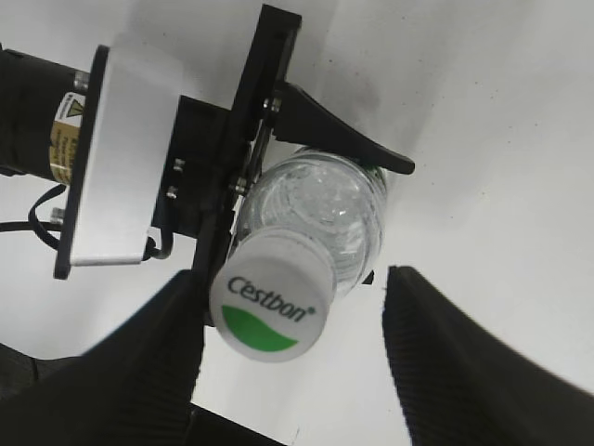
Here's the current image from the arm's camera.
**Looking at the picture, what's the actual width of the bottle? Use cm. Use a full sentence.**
The physical width of the bottle comes out to 5.1 centimeters.

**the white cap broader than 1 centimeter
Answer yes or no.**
Yes.

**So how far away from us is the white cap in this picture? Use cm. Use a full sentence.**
The depth at the white cap is 11.0 centimeters.

